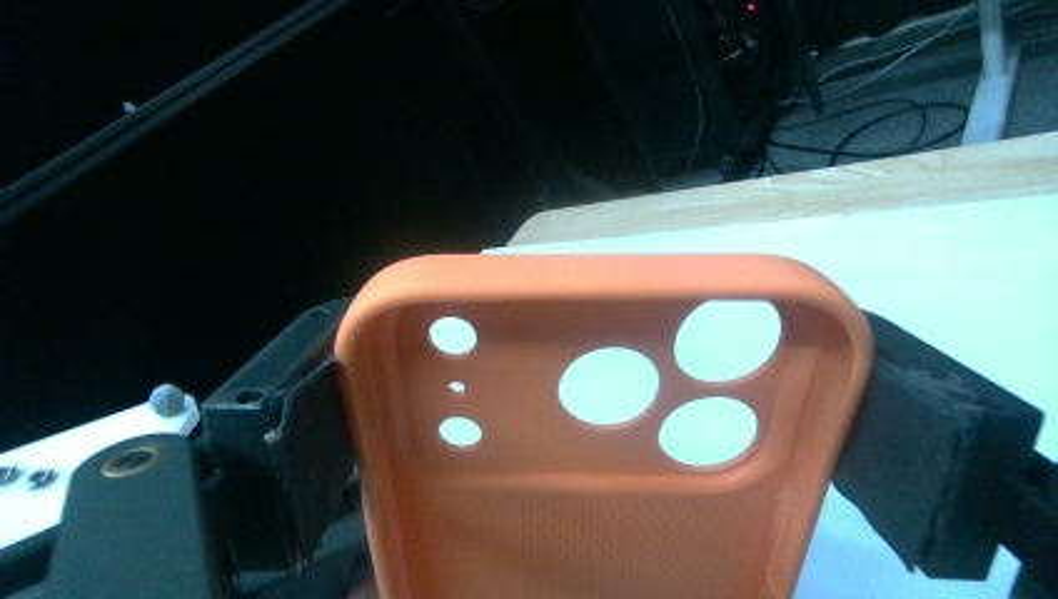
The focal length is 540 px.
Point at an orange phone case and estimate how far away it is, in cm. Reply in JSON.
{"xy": [550, 492], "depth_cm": 9.3}
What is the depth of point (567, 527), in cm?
9.6
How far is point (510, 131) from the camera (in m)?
1.521
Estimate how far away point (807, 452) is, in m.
0.086
